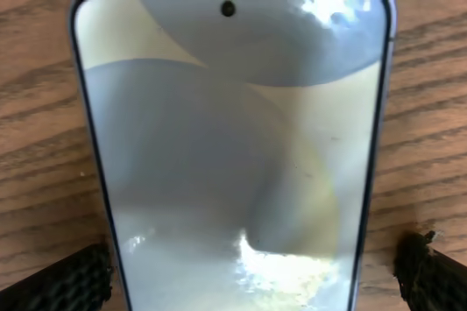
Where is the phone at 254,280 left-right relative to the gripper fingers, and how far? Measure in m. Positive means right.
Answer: 0.004
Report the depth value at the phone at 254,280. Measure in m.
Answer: 0.090
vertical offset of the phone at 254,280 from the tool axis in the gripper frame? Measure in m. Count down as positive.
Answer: 0.002
